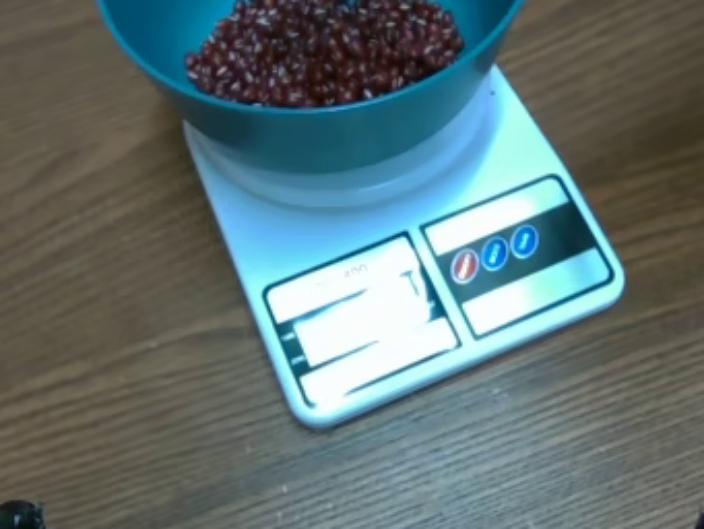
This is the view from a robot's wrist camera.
The depth of the point at (591, 521) is 25.1 cm.
Measured from the camera, the farther of the point at (292, 468) and the point at (263, 122) is the point at (292, 468).
For the point at (416, 434) versus the point at (605, 21), the deeper object is the point at (605, 21).
The camera depth at the point at (318, 153) is 24.9 cm.
From where the picture was taken, the point at (628, 350) is about 28.2 cm away.
Going straight from the point at (591, 521) to the point at (416, 434) covers 7.6 cm.
